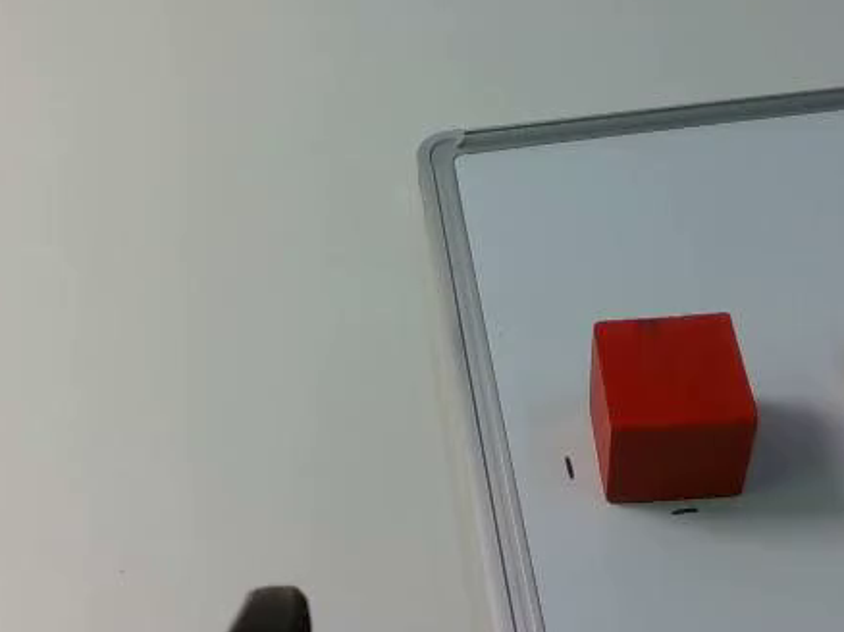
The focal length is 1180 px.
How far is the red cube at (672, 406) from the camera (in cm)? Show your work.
Physical span ≈ 6.7 cm
Edges: (667, 319), (679, 497)
Apparent span = √((679 - 667)² + (497 - 319)²) = 178 px
Depth = focal length · physical span / apparent span = 1180 · 6.7 / 178 = 44.4 cm
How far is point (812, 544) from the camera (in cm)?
43.1
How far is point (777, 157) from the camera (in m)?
0.571
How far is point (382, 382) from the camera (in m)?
0.503
